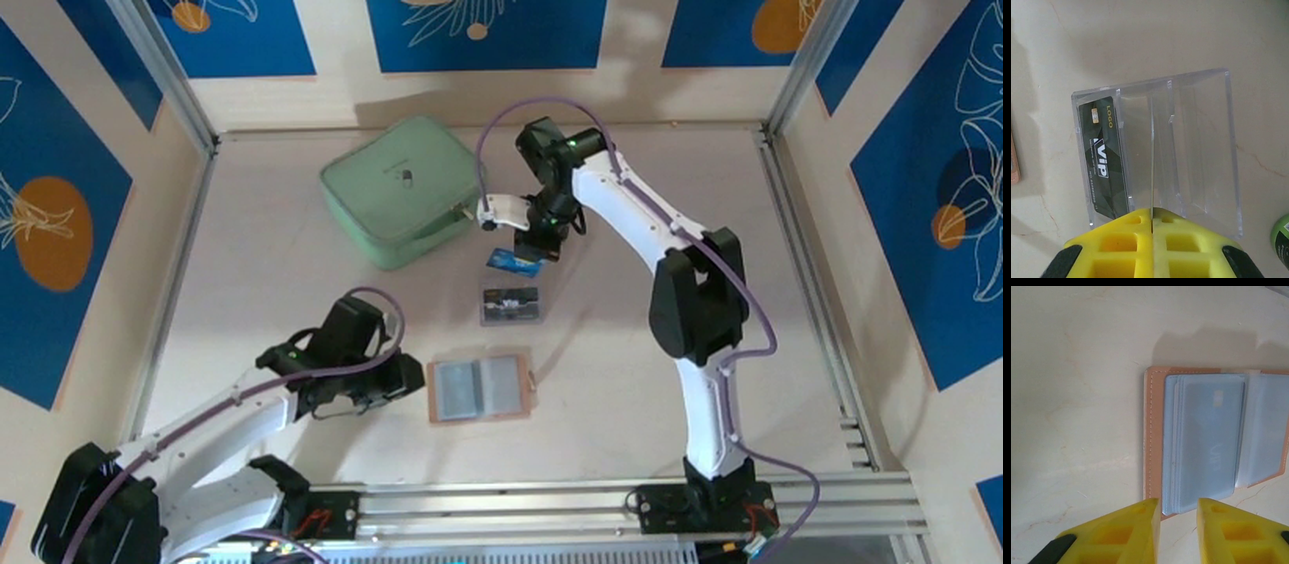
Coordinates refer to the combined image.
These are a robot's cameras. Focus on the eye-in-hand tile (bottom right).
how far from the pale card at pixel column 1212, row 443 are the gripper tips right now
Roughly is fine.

7 cm

